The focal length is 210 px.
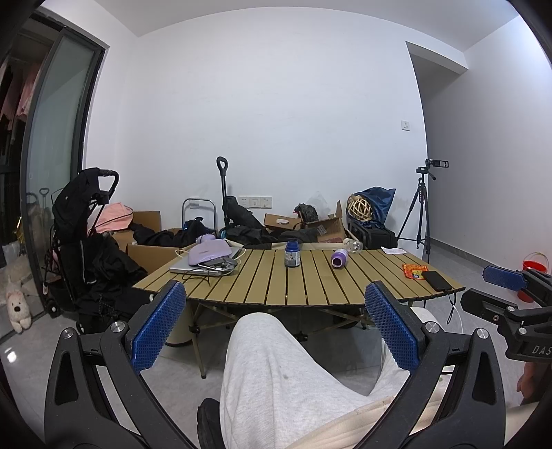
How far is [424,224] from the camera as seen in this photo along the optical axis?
4.860ft

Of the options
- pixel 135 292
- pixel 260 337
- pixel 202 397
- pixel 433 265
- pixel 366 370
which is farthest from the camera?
pixel 433 265

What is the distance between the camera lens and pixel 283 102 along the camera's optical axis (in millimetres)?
1480

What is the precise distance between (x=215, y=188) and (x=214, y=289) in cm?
110.6

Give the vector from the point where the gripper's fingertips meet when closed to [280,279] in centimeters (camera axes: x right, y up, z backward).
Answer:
(2.3, -16.6, -58.3)

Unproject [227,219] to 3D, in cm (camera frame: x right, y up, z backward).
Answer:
(-30.8, 1.2, -140.2)

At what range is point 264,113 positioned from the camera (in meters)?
1.498

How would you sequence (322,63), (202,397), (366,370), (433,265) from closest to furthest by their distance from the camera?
(202,397)
(366,370)
(322,63)
(433,265)

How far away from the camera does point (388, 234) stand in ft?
3.958

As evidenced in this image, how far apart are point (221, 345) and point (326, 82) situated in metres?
1.981

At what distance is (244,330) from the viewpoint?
1.248 ft

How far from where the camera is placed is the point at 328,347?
0.939 m

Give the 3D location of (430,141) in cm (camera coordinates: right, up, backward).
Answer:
(225.6, 114.9, -229.2)

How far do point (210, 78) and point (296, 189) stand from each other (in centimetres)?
121.9

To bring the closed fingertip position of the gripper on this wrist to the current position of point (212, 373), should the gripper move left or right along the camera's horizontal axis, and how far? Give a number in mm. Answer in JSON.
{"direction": "left", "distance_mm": 284}

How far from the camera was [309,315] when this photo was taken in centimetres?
68.9

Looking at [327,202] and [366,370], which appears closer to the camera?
[366,370]

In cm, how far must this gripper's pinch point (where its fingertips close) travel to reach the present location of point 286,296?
50.9

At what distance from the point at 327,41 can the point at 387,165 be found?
1.258 metres

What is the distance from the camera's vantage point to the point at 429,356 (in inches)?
1.87

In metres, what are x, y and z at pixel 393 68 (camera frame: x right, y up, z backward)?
(1.119, 1.426, -1.366)

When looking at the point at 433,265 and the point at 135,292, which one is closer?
the point at 135,292

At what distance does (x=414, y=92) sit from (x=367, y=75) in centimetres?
50.2

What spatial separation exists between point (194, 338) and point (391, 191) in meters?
1.486

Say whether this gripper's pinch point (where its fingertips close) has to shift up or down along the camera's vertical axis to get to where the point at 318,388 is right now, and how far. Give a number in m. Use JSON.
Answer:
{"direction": "down", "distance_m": 0.216}

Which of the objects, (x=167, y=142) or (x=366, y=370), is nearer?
(x=366, y=370)

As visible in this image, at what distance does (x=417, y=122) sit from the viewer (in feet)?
4.712
